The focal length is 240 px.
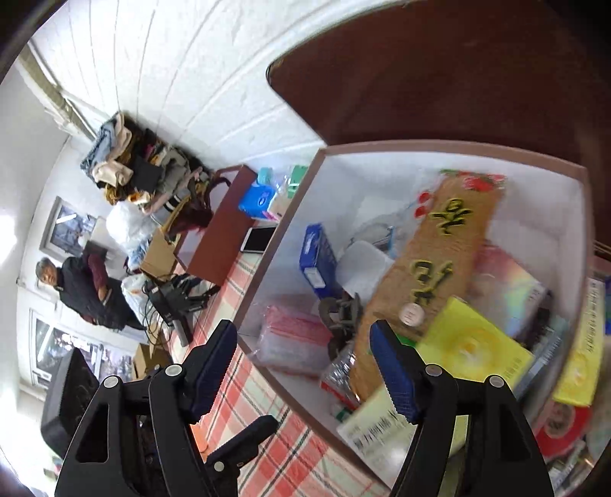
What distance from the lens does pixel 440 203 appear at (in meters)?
0.182

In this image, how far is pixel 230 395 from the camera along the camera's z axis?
1.321ft

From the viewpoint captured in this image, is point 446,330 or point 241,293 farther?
point 241,293

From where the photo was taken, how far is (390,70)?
0.427 feet

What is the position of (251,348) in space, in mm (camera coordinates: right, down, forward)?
(-58, 101, 249)

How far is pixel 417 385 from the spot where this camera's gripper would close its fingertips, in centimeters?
7.5

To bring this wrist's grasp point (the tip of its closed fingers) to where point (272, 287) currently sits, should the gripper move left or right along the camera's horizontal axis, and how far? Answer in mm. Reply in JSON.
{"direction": "left", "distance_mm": 39}

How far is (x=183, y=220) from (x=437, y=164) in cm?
59.2

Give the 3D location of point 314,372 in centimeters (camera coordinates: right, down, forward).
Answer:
(1.4, 12.7, 24.5)

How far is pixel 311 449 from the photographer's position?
0.823ft

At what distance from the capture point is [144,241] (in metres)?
0.999

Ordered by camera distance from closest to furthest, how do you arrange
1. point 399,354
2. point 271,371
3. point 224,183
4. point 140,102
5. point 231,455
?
1. point 399,354
2. point 231,455
3. point 271,371
4. point 140,102
5. point 224,183

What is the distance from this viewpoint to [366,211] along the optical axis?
35.2 cm

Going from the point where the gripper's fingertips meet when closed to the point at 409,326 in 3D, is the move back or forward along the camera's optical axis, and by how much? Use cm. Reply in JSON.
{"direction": "forward", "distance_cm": 2.6}

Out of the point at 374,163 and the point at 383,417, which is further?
the point at 374,163

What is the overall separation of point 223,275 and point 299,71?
0.486 meters

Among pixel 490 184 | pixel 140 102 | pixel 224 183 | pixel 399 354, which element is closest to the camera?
pixel 399 354

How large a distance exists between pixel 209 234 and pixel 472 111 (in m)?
0.531

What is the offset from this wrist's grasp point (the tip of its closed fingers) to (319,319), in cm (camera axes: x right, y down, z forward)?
(2.0, 3.8, 16.1)

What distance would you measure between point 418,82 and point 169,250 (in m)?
1.167

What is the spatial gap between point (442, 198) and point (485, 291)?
91mm

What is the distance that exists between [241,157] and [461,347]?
0.536m

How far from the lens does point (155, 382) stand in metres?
0.062

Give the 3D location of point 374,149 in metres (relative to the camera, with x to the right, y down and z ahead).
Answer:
(0.080, -0.124, 0.235)

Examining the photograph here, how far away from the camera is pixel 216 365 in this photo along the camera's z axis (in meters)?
0.084

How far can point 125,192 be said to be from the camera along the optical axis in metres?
0.520

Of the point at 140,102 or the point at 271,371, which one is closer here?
the point at 271,371
